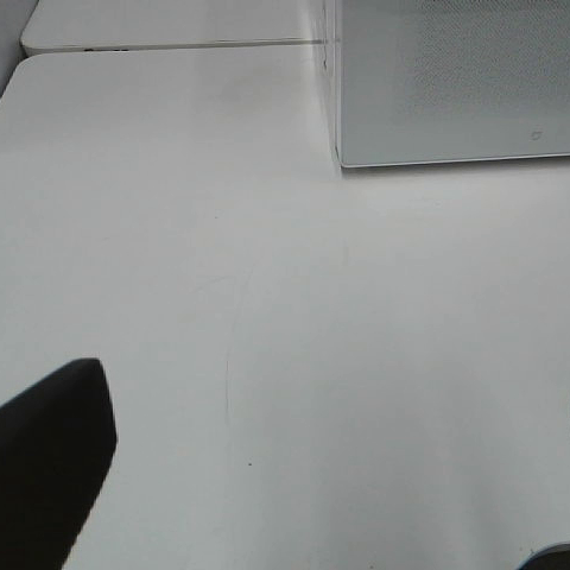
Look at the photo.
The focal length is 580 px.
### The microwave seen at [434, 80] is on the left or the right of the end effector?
right

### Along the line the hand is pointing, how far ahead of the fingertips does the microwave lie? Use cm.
38.7

